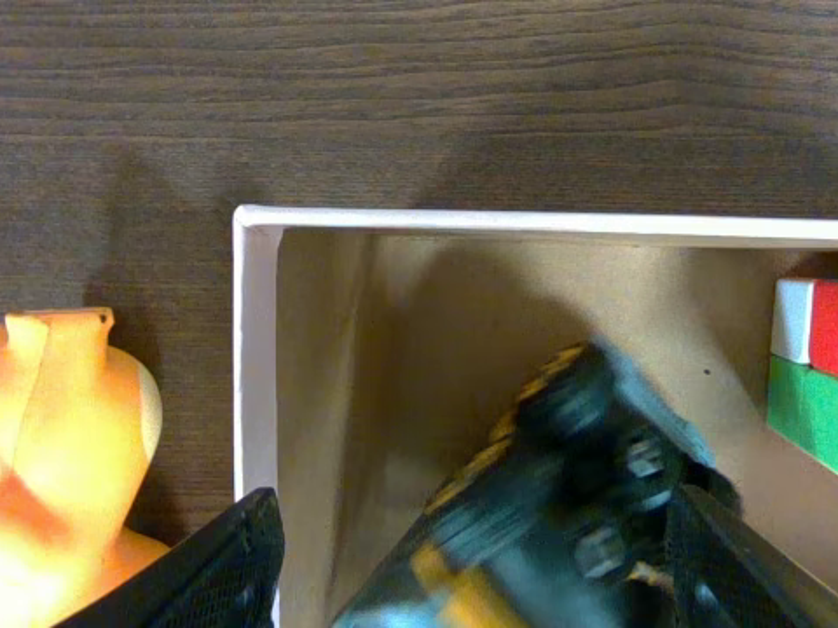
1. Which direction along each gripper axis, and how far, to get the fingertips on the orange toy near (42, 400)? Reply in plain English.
Go 12.2 centimeters to the left, 2.1 centimeters down and 6.6 centimeters forward.
